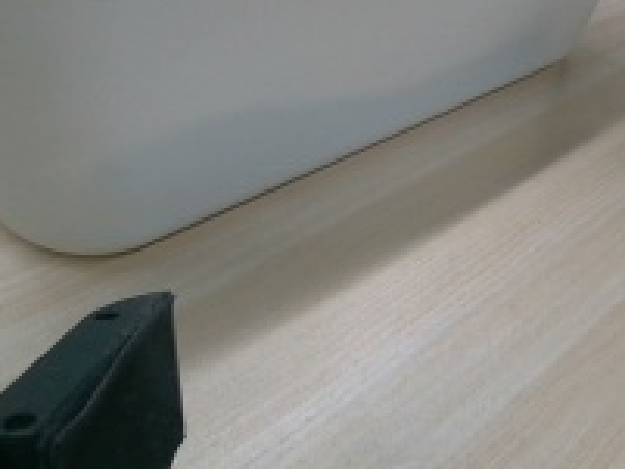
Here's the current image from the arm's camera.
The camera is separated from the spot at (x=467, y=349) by 0.199 meters.
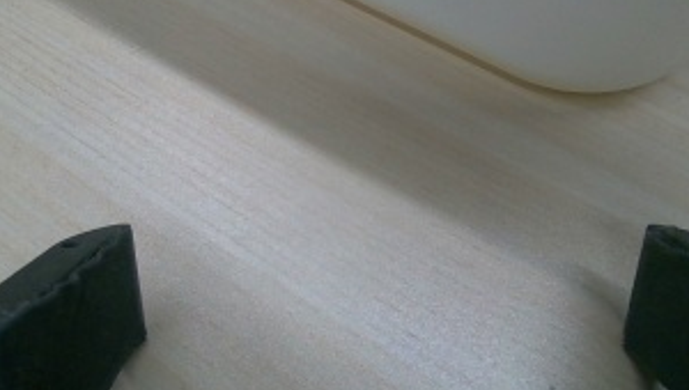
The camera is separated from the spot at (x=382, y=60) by 0.129 meters.
